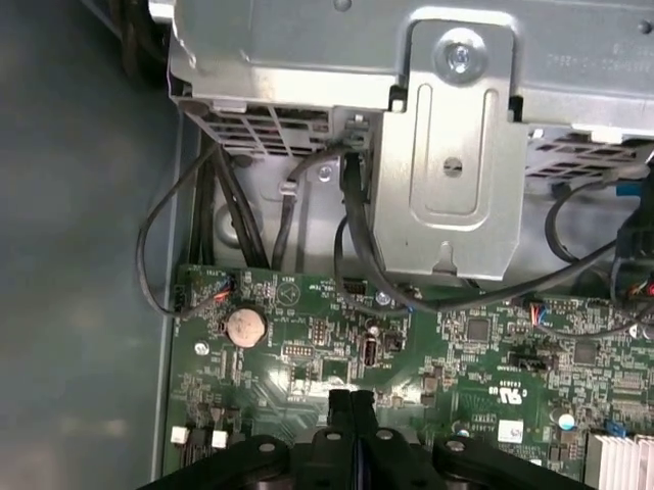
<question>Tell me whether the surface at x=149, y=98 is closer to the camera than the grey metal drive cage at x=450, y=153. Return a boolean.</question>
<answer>False</answer>
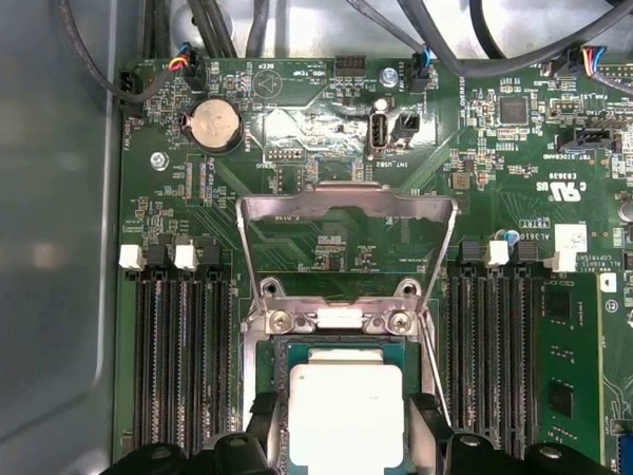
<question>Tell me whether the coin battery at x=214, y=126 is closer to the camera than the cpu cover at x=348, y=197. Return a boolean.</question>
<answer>False</answer>
